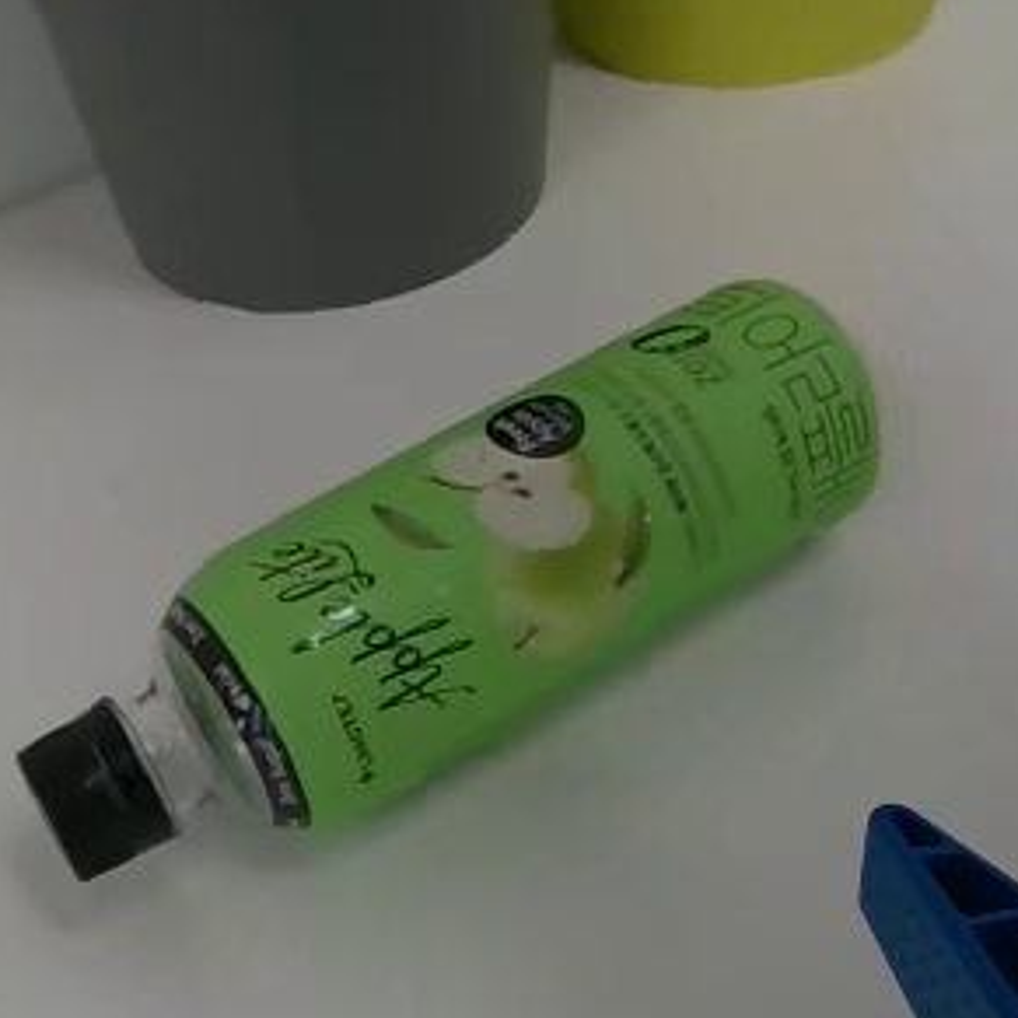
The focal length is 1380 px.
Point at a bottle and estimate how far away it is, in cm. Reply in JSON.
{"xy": [379, 638], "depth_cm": 26.9}
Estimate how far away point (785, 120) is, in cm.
50.9
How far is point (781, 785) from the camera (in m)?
0.289
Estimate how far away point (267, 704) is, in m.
0.264
